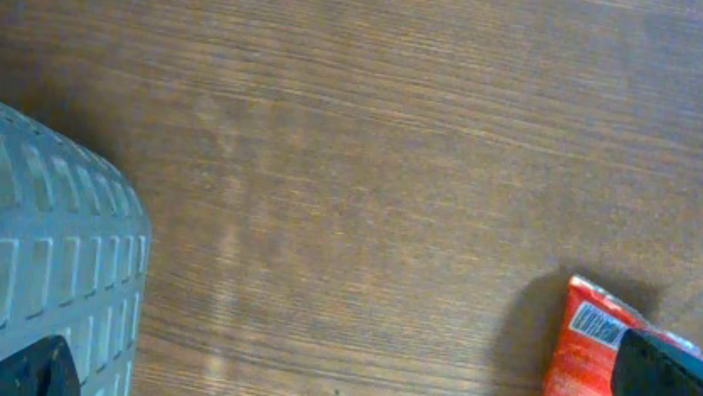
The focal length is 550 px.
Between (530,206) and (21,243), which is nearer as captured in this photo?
(21,243)

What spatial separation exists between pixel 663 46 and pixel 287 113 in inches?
9.86

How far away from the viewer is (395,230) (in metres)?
0.350

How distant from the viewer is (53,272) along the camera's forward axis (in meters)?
0.196

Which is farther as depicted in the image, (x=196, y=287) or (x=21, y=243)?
(x=196, y=287)

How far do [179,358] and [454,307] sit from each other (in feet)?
0.576

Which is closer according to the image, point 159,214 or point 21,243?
point 21,243

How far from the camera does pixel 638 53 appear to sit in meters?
0.353

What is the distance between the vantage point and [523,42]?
355 millimetres

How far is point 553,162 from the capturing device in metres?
0.350

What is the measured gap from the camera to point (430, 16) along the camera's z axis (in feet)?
1.169

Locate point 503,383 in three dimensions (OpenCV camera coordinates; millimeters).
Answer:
(94, 114, 344)

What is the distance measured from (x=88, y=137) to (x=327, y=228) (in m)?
0.168

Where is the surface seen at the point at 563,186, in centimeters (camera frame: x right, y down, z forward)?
(13.6, -0.8, 34.9)

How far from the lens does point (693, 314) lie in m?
0.344

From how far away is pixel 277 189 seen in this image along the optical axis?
0.352 meters

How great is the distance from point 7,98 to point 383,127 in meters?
0.250

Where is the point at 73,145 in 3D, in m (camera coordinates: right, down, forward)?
(-0.134, -0.025, 0.261)

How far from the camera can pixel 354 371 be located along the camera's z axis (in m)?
0.346

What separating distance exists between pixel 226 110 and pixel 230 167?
0.124 feet

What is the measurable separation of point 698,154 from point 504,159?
12.5cm
